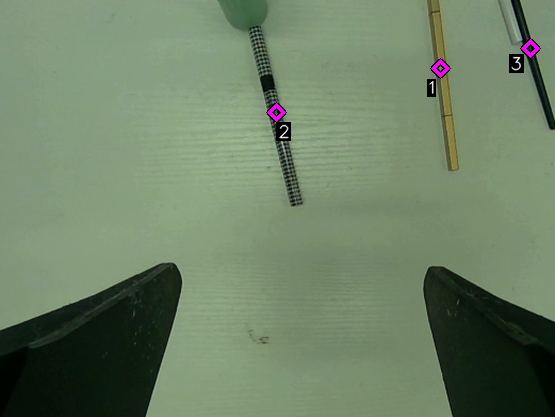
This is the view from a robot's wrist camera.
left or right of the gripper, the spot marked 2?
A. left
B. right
A
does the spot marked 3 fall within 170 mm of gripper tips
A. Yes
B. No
B
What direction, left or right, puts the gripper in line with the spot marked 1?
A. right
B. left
A
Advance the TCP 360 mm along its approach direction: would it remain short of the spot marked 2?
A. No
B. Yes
A
